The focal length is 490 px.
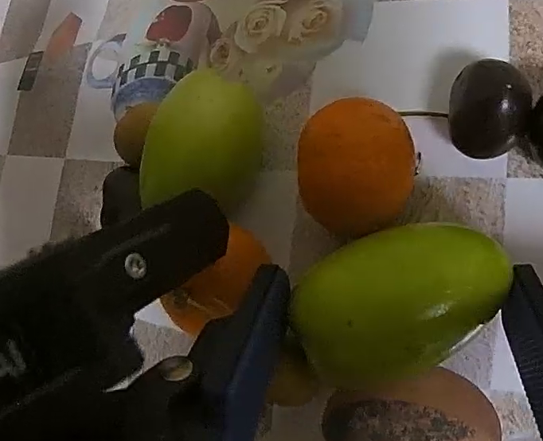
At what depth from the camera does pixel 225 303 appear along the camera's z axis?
13.7 cm

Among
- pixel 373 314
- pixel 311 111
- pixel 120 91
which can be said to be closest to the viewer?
pixel 373 314

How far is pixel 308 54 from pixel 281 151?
0.120 feet

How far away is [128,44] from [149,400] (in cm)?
18.8

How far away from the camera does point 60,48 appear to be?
9.92 inches

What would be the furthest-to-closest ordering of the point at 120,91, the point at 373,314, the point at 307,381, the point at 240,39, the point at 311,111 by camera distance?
1. the point at 120,91
2. the point at 240,39
3. the point at 311,111
4. the point at 307,381
5. the point at 373,314

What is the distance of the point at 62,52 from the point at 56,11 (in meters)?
0.04

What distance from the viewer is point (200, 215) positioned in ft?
0.39

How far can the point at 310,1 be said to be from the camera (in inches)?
6.70

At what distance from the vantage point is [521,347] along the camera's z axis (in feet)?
0.31

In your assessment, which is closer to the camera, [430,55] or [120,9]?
[430,55]

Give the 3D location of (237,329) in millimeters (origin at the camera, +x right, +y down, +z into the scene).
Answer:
(-7, 21, 95)

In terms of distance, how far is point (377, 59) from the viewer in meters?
0.15

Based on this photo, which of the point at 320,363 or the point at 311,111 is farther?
the point at 311,111

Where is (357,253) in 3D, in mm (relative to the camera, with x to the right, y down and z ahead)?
(19, 8, 111)

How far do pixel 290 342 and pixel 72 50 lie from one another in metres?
0.21

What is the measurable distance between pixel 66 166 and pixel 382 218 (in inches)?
6.66

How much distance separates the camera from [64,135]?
23.4 centimetres

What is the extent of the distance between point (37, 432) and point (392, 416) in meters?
0.10

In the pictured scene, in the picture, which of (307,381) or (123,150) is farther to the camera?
(123,150)

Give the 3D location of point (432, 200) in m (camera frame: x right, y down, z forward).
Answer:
(0.047, -0.005, 0.139)

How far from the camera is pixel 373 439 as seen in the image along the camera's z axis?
0.449ft

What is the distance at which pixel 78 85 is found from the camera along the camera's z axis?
23.5 centimetres
